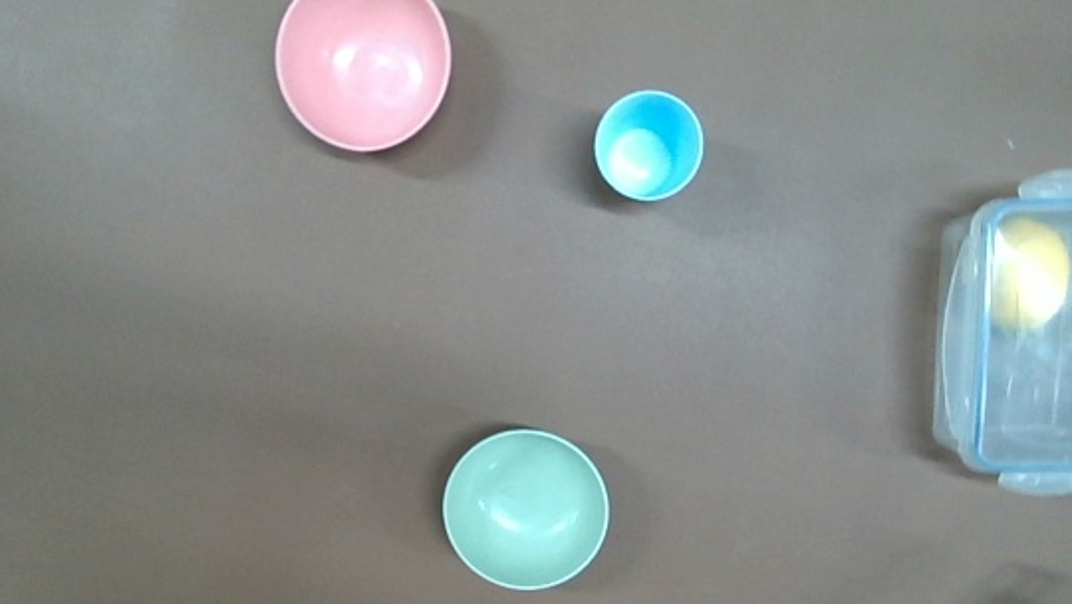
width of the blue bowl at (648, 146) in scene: 8.1 centimeters
